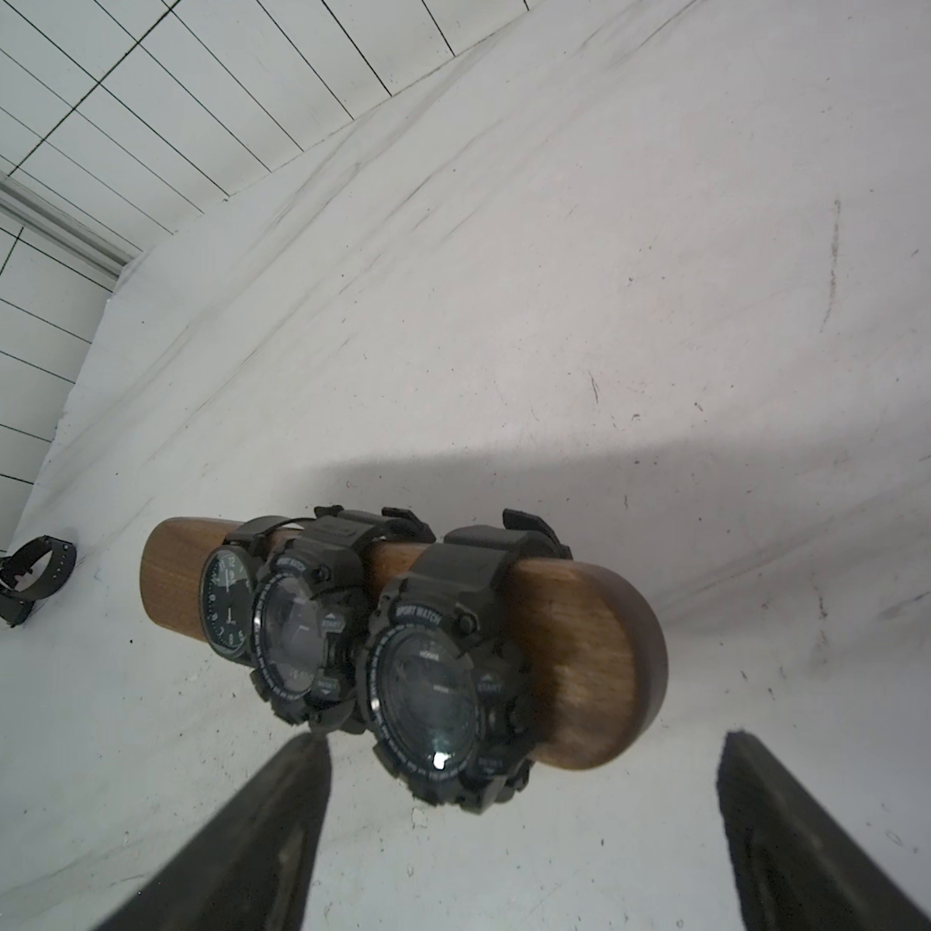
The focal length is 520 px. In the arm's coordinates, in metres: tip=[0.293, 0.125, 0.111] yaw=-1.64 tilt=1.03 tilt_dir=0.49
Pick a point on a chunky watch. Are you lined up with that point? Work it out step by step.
Chunky watch: pixel (313, 606)
Spot straight below the gripper: (574, 753)
Error right in the picture ≈ -0.080 m
Error up in the picture ≈ 0.031 m
Picture right, in the arm's axes = (cos(yaw), sin(yaw)) = (cos(-1.64), sin(-1.64)) = (-0.069, -0.998)
Picture up, in the arm's axes = (-sin(yaw), cos(yaw)) = (0.998, -0.069)
Move = error right × picture right + error up × picture up = -0.080 × (-0.069, -0.998) + 0.031 × (0.998, -0.069) = (0.036, 0.078) m
Goal = tip + move = (0.293, 0.125) + (0.036, 0.078) = (0.329, 0.203) m
Length of the move = √(0.036² + 0.078²) = 0.086 m
Lined up (within 0.02 m)? 0.086 ≥ 0.02, so no
